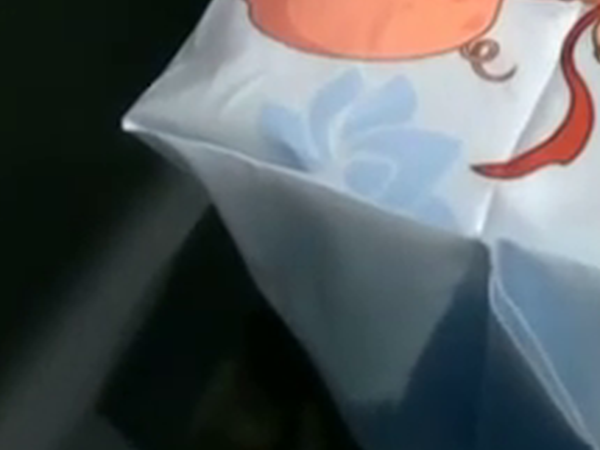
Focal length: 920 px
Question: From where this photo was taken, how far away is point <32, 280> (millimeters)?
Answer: Point <32, 280> sits about 216 millimeters away.

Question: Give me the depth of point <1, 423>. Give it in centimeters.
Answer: About 19.6 centimeters from the camera.

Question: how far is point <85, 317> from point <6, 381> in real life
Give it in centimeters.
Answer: About 2.0 centimeters, straight-line.

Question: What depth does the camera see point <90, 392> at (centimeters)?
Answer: Around 20.1 centimeters.

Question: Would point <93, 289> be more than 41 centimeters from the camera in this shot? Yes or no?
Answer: No.

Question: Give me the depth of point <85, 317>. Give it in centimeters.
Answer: Estimated at 20.9 centimeters.

